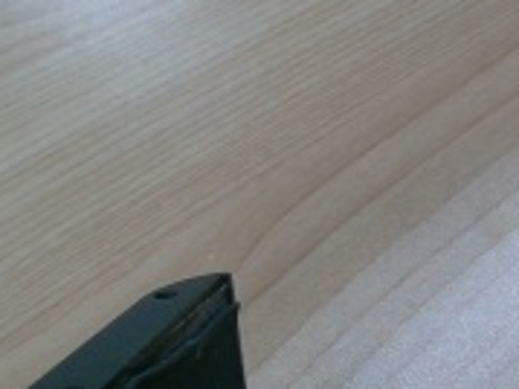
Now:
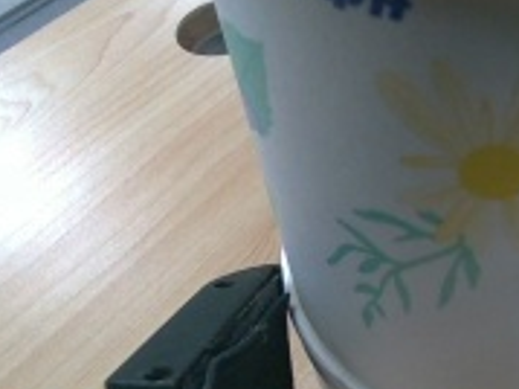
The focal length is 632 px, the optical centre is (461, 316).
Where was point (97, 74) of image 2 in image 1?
out of view
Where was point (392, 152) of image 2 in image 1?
out of view
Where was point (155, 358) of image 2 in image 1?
on the gripper
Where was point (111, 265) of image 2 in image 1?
out of view
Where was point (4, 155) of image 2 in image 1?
out of view
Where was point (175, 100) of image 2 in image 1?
out of view
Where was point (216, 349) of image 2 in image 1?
on the gripper
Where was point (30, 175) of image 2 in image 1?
out of view
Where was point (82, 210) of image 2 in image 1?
out of view
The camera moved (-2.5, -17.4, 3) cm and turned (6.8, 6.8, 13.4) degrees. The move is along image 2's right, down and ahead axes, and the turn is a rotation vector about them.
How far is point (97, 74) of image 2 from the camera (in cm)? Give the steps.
In image 1: out of view, so can't triangulate
Depth by eye: about 29.2 cm
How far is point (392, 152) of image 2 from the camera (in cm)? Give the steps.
In image 1: out of view, so can't triangulate
Depth by eye: about 5.2 cm
